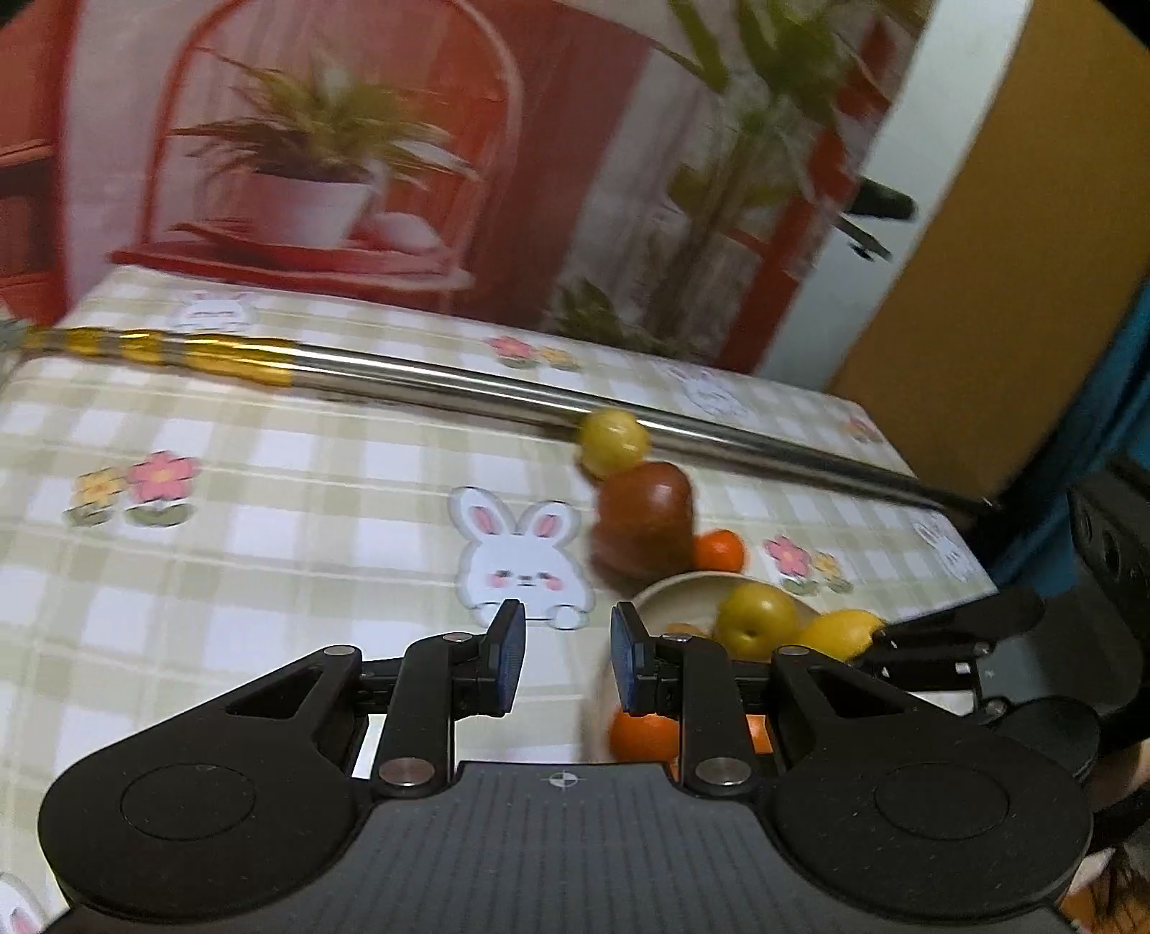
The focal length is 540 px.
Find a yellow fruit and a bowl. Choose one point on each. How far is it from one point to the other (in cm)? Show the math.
Yellow fruit: at (612, 442), depth ≈ 34.1 cm
Bowl: at (688, 598), depth ≈ 28.3 cm
Offset across the image ≈ 9.6 cm
Depth offset = 34.1 - 28.3 = 5.8 cm
Straight-line distance = √(offset across the image² + depth offset²) = √(9.6² + 5.8²) = 11.2 cm
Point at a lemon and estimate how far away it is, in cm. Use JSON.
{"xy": [840, 634], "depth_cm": 24.6}
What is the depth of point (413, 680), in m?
0.09
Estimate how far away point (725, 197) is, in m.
0.63
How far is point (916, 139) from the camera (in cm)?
85.8
